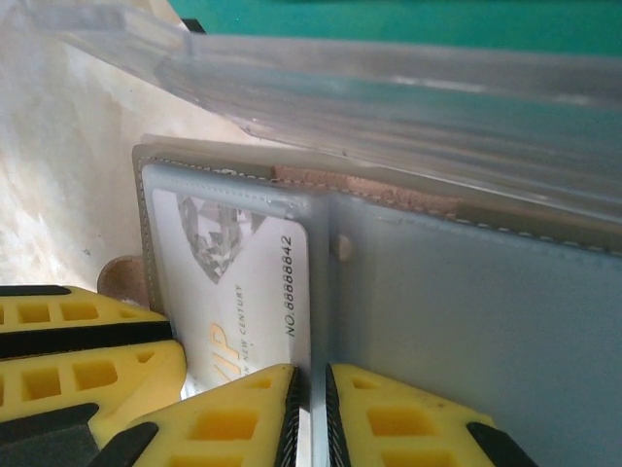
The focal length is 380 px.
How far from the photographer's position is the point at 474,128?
0.062 m

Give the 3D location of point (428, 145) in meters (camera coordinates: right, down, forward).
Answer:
(0.021, -0.017, 0.069)

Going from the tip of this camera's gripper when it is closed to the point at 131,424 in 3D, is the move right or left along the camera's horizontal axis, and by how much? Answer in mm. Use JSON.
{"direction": "left", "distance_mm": 31}

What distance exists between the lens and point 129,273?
0.144m

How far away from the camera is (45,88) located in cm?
14.9

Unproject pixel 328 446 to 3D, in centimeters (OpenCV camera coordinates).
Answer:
(0.4, 5.2, 9.5)

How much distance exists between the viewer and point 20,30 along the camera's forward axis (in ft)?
0.485

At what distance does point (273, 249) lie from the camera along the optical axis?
8.4cm

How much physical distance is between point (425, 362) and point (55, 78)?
161 mm

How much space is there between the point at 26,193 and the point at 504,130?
0.717ft

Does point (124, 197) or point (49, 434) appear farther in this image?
point (124, 197)

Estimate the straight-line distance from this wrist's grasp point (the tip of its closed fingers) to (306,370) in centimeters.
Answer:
0.6

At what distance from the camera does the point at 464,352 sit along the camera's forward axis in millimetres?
69

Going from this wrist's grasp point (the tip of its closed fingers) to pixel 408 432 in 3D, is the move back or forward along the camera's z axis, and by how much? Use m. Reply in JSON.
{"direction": "back", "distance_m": 0.022}

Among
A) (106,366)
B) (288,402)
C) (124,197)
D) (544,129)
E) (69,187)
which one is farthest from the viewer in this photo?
(69,187)

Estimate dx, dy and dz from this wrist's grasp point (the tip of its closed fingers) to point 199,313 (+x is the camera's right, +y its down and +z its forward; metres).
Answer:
(-0.033, -0.013, 0.018)

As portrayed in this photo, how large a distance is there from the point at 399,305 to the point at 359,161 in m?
0.030

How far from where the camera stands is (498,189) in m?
0.065

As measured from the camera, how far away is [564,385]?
0.201ft

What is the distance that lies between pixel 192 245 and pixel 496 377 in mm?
77

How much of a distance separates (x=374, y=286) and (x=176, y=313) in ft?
0.235

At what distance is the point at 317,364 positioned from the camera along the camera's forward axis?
8.9cm

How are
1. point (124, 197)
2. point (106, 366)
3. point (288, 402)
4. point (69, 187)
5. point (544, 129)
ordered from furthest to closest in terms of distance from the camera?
point (69, 187) → point (124, 197) → point (106, 366) → point (288, 402) → point (544, 129)

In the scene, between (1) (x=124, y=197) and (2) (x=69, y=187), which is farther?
(2) (x=69, y=187)

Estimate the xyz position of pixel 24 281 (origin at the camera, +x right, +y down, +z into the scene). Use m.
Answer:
(-0.177, 0.027, 0.233)
